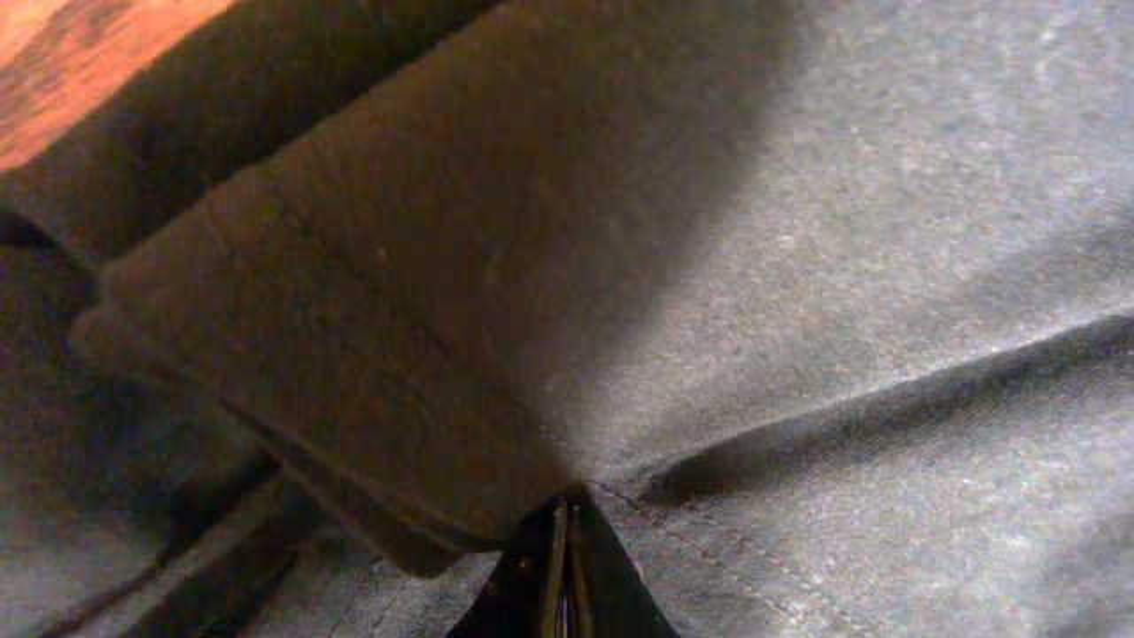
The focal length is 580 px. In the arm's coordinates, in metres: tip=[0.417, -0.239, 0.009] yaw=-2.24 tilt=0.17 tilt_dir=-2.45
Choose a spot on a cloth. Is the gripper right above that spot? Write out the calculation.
Cloth: at (745, 266)
Spot straight below the gripper: (557, 491)
Offset right in the image ≈ 0.031 m
Offset up in the image ≈ 0.040 m
Image right, in the arm's axes = (cos(yaw), sin(yaw)) = (cos(-2.24), sin(-2.24)) = (-0.620, -0.784)
Image up, in the arm's axes = (-sin(yaw), cos(yaw)) = (0.784, -0.620)
Move = offset right × image right + offset up × image up = 0.031 × (-0.620, -0.784) + 0.040 × (0.784, -0.620) = (0.012, -0.049) m
Goal = tip + move = (0.417, -0.239) + (0.012, -0.049) = (0.429, -0.288) m
Distance to move = √(0.012² + (-0.049)²) = 0.050 m
Lined up (within 0.02 m)? 0.050 ≥ 0.02, so no
